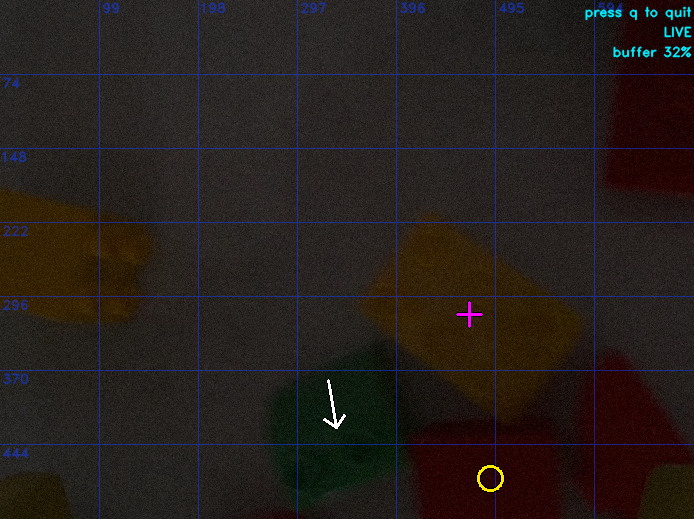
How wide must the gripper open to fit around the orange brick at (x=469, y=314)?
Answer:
3.1 cm wide.
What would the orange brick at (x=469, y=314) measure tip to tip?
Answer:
4.7 cm or so.
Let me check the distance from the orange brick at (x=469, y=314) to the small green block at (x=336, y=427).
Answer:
Around 4.2 cm, point to point.
